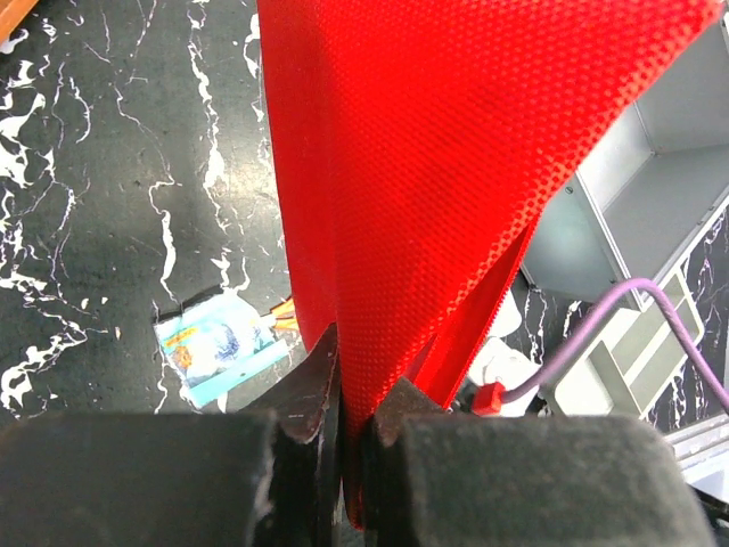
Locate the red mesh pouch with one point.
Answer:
(456, 171)

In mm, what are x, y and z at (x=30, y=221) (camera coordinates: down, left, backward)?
(-35, 206, -279)

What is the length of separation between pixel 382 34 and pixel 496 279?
0.086 meters

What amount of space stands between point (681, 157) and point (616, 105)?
0.563 meters

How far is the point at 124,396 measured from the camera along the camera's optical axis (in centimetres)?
31.3

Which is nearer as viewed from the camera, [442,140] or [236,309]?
[442,140]

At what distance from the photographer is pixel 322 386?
0.090 meters

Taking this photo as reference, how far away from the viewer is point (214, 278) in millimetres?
331

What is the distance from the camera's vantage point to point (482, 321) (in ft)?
0.483

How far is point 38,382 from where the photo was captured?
290mm

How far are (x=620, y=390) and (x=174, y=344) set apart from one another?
0.493 metres

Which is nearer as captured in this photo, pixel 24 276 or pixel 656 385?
pixel 24 276

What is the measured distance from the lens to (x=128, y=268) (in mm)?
306

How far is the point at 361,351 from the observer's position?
0.077 metres

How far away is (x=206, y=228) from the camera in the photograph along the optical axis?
32.5cm

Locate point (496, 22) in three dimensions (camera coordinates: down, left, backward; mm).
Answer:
(-35, -19, -61)

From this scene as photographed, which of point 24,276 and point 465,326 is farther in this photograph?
point 24,276
